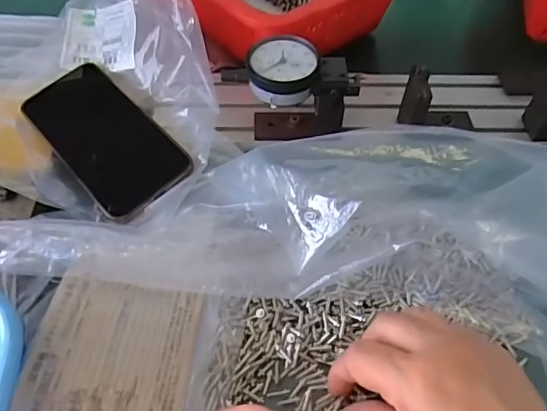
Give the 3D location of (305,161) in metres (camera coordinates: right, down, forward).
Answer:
(0.020, -0.028, 0.316)

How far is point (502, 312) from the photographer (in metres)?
0.344

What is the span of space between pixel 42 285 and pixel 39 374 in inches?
2.78

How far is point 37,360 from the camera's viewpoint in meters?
0.279

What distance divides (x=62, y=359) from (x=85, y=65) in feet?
0.896

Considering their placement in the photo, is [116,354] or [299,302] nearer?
[116,354]

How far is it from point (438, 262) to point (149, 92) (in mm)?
279

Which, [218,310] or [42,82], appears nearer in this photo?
[218,310]

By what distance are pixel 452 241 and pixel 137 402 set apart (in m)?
0.246

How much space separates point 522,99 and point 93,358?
15.91 inches

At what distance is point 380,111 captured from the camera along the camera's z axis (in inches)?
17.07

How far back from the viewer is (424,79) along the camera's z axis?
0.379 m

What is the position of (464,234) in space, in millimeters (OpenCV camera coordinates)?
(142, 21, 367)

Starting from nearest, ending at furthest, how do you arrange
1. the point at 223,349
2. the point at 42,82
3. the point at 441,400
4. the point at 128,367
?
the point at 441,400 < the point at 128,367 < the point at 223,349 < the point at 42,82

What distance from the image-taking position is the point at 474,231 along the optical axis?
365mm

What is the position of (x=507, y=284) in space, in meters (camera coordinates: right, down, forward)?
(0.168, 0.057, 0.353)

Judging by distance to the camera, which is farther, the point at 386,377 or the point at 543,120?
the point at 543,120

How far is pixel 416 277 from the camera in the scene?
359 millimetres

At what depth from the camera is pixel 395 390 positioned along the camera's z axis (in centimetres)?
24.5

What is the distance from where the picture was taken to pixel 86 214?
37.0 cm

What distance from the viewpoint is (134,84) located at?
17.27 inches

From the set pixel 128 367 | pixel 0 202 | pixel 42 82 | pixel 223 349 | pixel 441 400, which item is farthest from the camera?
pixel 42 82
